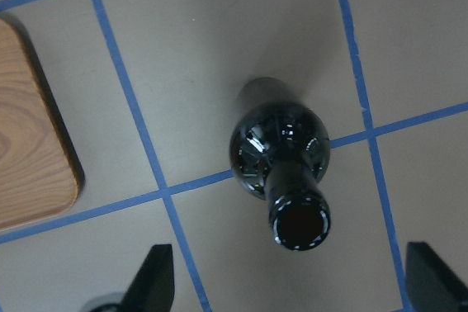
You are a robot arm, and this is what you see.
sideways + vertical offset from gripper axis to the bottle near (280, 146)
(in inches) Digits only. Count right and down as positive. 0.1, -1.1
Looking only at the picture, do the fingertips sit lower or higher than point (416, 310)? higher
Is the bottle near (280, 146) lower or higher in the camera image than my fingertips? higher
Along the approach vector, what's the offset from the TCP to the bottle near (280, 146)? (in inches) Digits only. 3.5
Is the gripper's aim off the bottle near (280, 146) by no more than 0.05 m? yes
